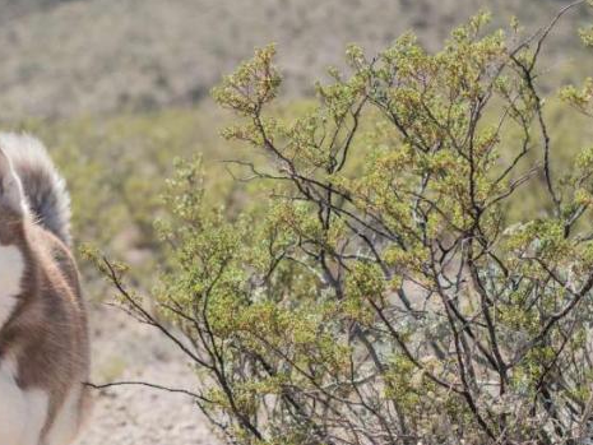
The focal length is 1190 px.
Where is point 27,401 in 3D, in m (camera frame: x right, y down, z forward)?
(-1.13, 0.75, 4.94)

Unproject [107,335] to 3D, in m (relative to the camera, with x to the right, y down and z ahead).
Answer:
(-1.94, 1.17, 12.12)

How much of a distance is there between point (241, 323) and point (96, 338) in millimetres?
7638

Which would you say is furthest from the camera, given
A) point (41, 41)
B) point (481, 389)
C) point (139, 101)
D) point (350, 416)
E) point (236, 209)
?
point (41, 41)

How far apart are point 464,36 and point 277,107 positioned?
1409 mm

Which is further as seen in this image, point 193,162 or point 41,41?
point 41,41

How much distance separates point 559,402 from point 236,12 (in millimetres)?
42985

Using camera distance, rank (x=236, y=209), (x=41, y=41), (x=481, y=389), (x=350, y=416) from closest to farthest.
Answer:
(x=481, y=389) → (x=350, y=416) → (x=236, y=209) → (x=41, y=41)

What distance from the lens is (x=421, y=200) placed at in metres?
4.75

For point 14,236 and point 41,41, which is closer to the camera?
point 14,236

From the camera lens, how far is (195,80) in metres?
40.7

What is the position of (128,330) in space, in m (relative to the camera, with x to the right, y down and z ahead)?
(-1.71, 1.10, 11.97)

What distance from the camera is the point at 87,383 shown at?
572cm

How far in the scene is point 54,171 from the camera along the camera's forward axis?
7058 millimetres

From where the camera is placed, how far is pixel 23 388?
495 cm

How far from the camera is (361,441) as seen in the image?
5363mm

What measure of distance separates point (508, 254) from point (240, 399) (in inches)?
50.0

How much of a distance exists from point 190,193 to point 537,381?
5.81 feet

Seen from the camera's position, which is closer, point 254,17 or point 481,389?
point 481,389

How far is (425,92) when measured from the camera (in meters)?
4.76

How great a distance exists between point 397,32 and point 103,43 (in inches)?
467

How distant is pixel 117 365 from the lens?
1038 cm

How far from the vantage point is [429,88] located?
4.79 m
